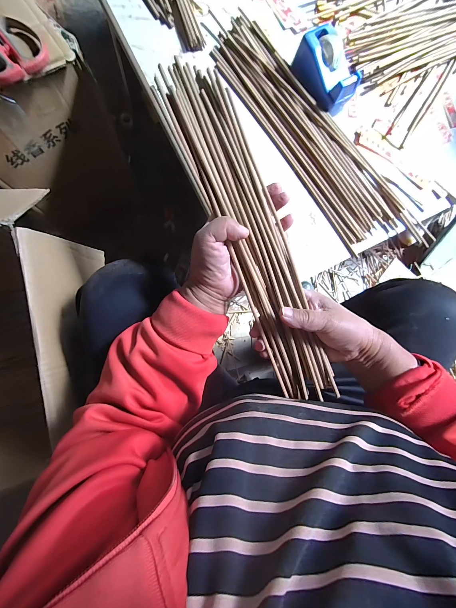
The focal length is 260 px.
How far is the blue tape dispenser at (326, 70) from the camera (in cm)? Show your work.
Endpoints: (303, 36), (352, 97)
True size: about 11.5 cm
Size in pixels = sqrt((352 - 303)^2 + (97 - 36)^2) = 78 px
Distance from the camera = focal length * true size / size in pixels = 260 * 11.5 / 78 = 38.3 cm
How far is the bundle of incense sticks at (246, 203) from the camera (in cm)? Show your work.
Endpoints: (175, 60), (322, 399)
True size: about 39.7 cm
Size in pixels = sqrt((322 - 175)^2 + (399 - 60)^2) = 369 px
Distance from the camera = focal length * true size / size in pixels = 260 * 39.7 / 369 = 28.0 cm
